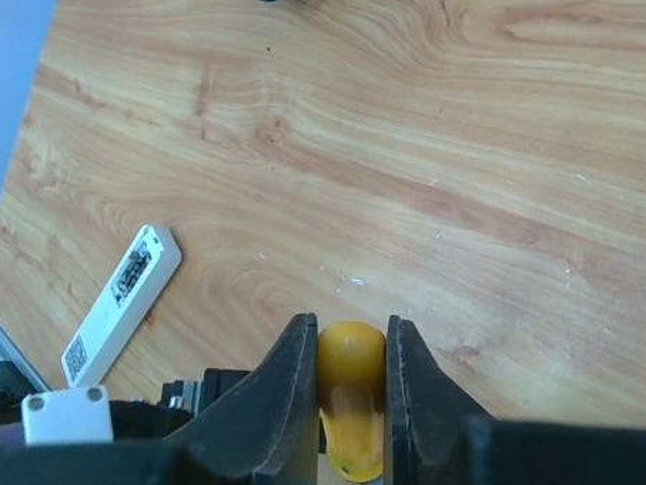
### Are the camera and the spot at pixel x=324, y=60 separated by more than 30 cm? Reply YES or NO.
YES

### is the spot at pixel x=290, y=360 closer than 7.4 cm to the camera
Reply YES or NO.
NO

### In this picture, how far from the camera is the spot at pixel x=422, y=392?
The z-distance from the camera to the spot at pixel x=422, y=392 is 9.3 cm.

